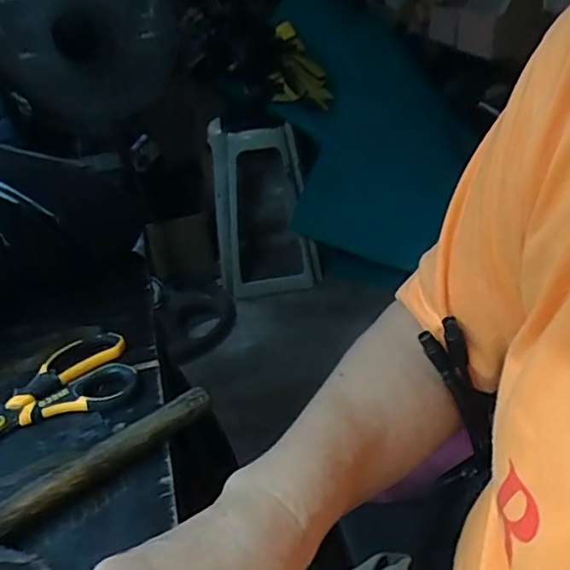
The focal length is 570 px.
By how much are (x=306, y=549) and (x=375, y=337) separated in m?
0.153

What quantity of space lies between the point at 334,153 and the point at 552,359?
1639 millimetres

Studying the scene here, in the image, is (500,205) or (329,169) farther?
(329,169)

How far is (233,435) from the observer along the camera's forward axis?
54.31 inches

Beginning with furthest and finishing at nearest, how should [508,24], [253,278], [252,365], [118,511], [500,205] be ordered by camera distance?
[253,278], [252,365], [508,24], [118,511], [500,205]

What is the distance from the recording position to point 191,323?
168.9 centimetres

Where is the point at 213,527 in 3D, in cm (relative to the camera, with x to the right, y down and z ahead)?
(-3.1, 10.6, 24.8)

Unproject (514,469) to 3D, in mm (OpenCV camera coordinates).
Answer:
(93, 75, 229)

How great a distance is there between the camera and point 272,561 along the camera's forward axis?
0.240 m

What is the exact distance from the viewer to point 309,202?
5.885ft

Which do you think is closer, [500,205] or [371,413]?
[500,205]

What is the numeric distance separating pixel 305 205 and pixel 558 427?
1.604 metres

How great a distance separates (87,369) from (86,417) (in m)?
0.050

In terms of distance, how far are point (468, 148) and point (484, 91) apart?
0.206m

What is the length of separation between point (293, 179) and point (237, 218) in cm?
23.3

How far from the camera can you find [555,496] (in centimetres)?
20.5

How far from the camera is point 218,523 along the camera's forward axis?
0.822 feet

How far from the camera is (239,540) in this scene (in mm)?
242

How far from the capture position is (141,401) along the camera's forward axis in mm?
452

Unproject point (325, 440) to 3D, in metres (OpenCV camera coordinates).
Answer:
(0.021, 0.081, 0.297)

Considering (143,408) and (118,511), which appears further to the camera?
(143,408)

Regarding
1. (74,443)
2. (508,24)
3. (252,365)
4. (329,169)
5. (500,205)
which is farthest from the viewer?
(329,169)

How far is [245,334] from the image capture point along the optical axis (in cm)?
172.6
